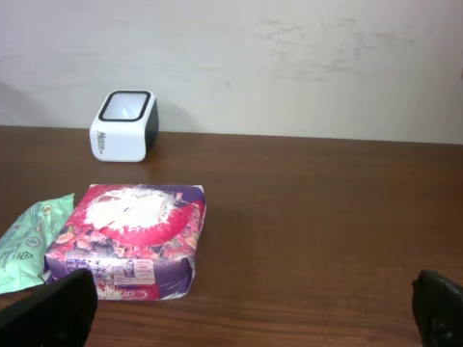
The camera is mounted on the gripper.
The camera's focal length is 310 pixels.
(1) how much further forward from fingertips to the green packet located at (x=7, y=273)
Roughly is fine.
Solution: The green packet located at (x=7, y=273) is 14cm ahead.
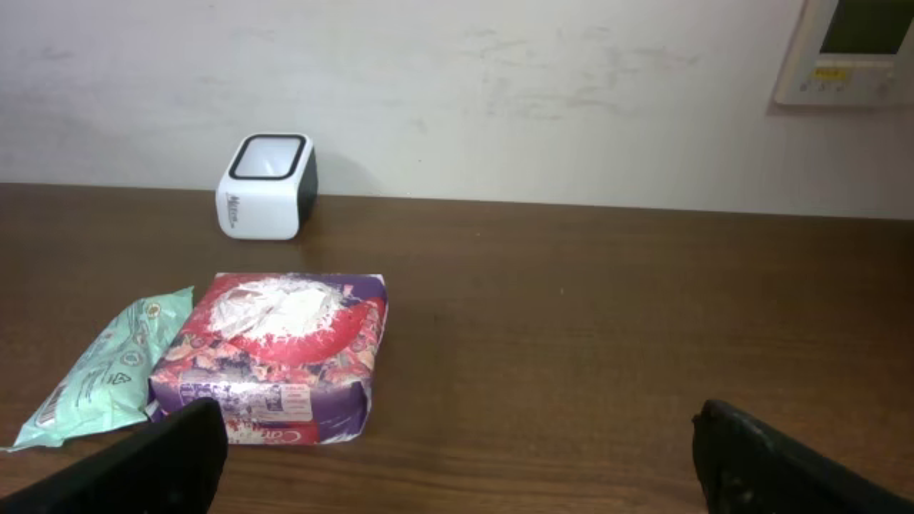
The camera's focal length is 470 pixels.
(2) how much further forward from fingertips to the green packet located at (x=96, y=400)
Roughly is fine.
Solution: The green packet located at (x=96, y=400) is 14cm ahead.
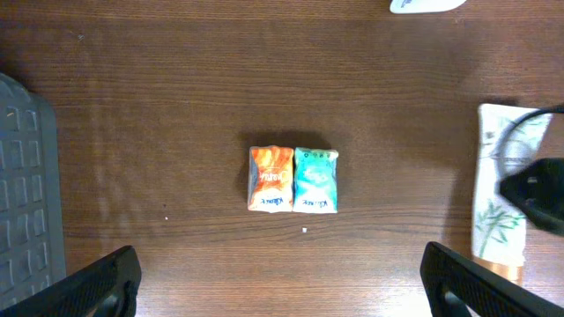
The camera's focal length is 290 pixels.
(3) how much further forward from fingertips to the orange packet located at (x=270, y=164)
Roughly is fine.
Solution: The orange packet located at (x=270, y=164) is 22cm ahead.
